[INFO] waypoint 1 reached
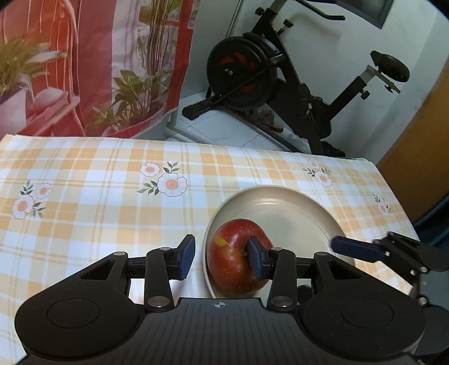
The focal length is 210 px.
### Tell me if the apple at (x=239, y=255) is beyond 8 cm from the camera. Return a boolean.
True

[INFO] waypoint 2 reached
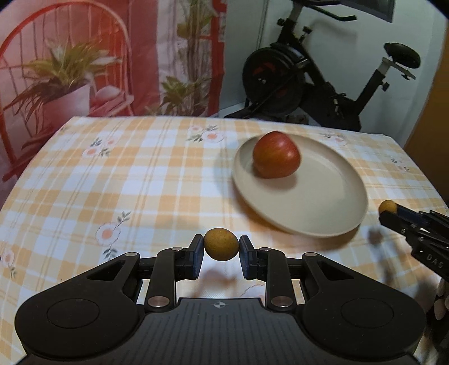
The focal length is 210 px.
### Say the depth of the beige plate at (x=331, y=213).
About 24.6 cm.

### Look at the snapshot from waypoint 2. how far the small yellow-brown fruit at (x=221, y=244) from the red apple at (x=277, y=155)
It's about 15.0 cm.

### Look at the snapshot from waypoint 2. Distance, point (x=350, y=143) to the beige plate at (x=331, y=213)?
Straight line: 24.2 cm.

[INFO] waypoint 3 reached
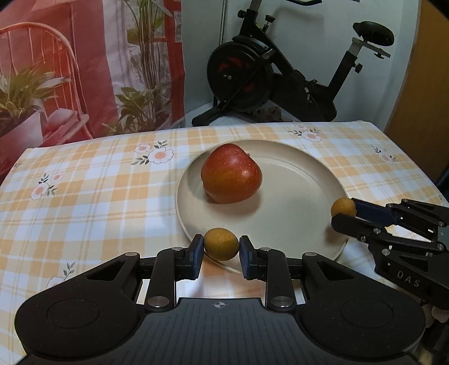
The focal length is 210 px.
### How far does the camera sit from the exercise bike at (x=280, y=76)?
I'd say 100.4 cm.

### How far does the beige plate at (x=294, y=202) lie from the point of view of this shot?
Estimated at 24.0 cm.

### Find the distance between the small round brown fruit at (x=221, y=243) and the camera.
About 14.3 cm from the camera.

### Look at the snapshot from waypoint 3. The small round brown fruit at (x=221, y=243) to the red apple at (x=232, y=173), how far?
I'd say 8.1 cm.

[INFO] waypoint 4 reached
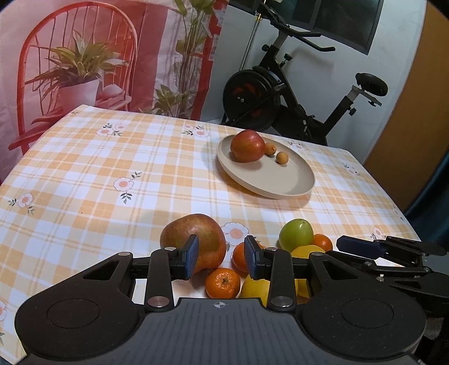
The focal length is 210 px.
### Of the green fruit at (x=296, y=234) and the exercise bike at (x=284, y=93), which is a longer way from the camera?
Looks like the exercise bike.

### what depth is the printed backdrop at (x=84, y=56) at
I'd say 40.6 cm.

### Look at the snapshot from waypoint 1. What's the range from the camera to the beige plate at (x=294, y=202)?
It's 27.4 cm away.

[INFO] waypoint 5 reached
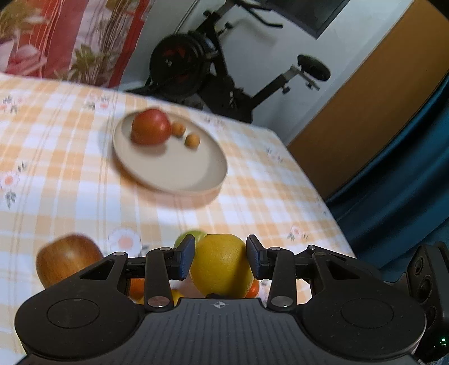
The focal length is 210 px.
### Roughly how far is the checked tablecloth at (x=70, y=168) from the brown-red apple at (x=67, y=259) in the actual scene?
Just about 15.4 cm.

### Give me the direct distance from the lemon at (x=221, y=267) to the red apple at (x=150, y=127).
Close to 22.8 cm.

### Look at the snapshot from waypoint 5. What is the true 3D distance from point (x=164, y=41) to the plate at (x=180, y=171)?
~129.7 cm

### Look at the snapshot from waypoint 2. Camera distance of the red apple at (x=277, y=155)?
24.8 cm, roughly.

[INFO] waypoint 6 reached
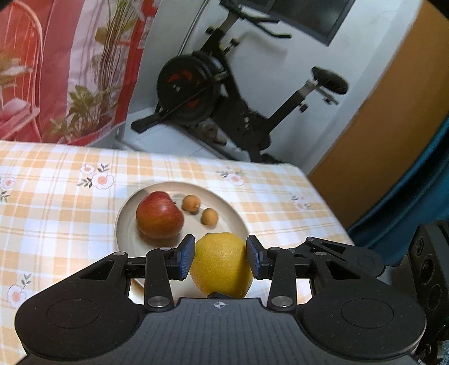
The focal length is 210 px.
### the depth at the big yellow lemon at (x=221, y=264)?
It's 14.7 cm away.

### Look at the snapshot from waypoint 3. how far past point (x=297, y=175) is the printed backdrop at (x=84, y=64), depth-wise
Approximately 14.7 cm.

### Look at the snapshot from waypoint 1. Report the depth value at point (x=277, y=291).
About 6.7 cm.

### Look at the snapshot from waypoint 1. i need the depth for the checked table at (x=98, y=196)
Depth: 22.7 cm.

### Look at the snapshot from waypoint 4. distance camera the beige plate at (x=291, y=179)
39.7 cm.

